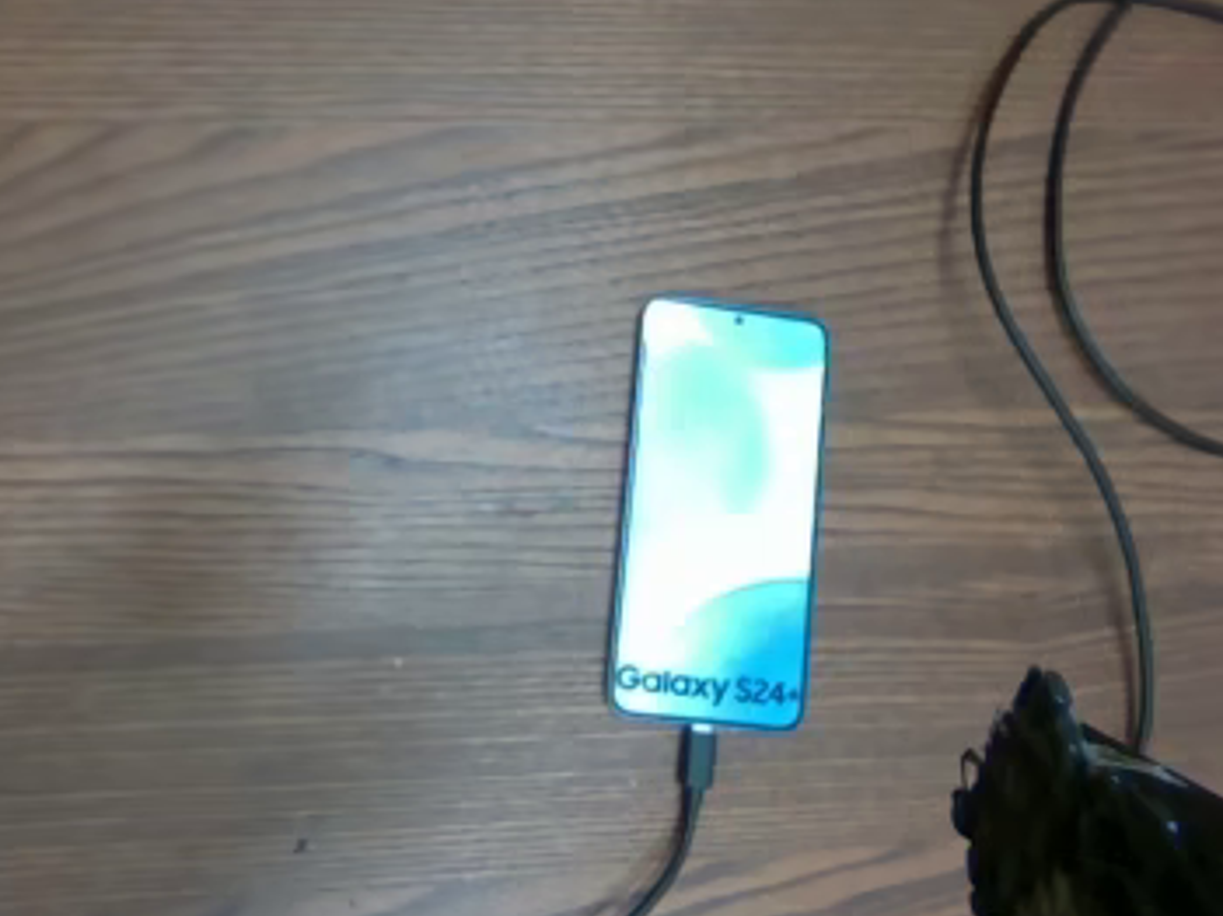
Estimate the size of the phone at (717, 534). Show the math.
Physical size: about 15.7 cm
Edge pixels: (703, 720), (735, 306)
Size in pixels = sqrt((735 - 703)^2 + (720 - 306)^2) = 415 px
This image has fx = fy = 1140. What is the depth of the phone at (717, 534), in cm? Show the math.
Distance = focal length * physical size / size in pixels = 1140 * 15.7 / 415 = 43.1 cm
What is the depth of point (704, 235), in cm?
45.5
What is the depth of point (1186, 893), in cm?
7.3
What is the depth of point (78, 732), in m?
0.399
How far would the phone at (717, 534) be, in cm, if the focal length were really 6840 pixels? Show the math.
Distance = focal length * physical size / size in pixels = 6840 * 15.7 / 415 = 258.8 cm
